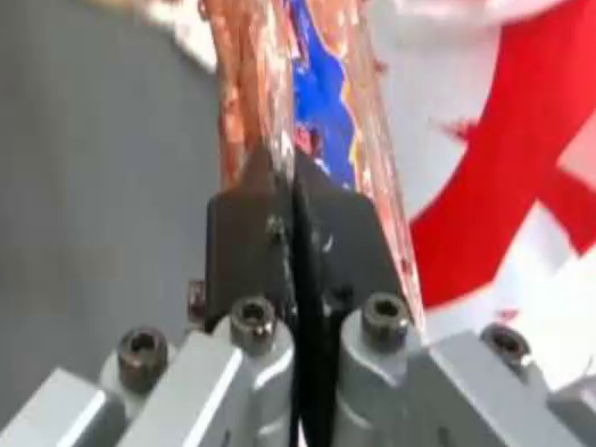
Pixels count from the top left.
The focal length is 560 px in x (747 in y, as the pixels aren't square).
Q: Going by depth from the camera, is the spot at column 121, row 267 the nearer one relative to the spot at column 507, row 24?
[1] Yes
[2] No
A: [1] Yes
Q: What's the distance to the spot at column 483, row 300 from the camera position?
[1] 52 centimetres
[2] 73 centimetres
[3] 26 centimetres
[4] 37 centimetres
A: [4] 37 centimetres
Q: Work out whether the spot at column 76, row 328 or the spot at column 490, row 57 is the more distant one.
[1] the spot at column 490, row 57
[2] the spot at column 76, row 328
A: [1] the spot at column 490, row 57
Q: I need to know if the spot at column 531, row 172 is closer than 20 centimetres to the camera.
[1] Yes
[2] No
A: [2] No
